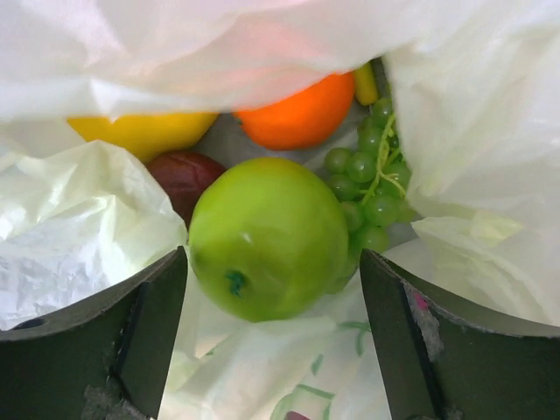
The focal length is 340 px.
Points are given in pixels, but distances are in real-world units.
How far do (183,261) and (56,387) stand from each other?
0.081 meters

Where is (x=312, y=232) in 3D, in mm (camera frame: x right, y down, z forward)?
(14, 9, 142)

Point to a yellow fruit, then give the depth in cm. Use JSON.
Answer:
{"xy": [144, 131], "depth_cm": 18.0}

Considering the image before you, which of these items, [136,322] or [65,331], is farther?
[136,322]

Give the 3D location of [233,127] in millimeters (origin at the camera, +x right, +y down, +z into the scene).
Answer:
(-30, -56, 231)

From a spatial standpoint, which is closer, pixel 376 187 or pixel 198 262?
pixel 198 262

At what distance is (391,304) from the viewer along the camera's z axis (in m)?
0.109

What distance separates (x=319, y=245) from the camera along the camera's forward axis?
14.4cm

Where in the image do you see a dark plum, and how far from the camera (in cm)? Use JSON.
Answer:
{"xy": [179, 179], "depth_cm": 18.8}

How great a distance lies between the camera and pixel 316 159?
0.701ft

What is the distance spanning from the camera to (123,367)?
87mm

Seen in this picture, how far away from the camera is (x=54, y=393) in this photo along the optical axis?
6.2cm

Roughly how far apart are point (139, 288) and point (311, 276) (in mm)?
69

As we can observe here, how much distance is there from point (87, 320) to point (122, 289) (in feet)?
0.080

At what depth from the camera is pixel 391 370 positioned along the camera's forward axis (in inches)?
4.33

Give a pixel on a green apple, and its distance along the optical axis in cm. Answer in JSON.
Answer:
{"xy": [267, 237], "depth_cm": 13.7}

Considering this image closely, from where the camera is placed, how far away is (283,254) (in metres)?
0.137

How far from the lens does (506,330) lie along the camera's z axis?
0.215 feet

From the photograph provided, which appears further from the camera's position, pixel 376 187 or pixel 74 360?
pixel 376 187
